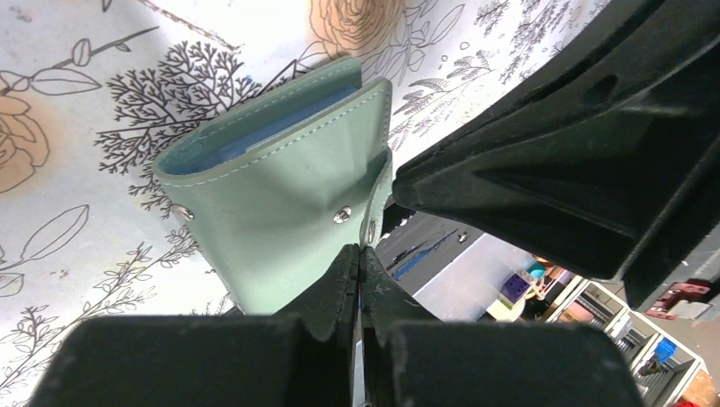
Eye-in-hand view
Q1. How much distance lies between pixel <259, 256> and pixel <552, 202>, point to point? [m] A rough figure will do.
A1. 0.10 meters

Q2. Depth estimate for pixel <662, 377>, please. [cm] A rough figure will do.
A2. 269 centimeters

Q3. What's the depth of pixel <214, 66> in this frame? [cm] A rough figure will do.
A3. 10 centimeters

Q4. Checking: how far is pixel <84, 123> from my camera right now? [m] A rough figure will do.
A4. 0.09 meters

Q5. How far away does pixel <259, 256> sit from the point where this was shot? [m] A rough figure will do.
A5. 0.14 meters

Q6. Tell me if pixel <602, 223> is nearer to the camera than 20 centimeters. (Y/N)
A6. Y

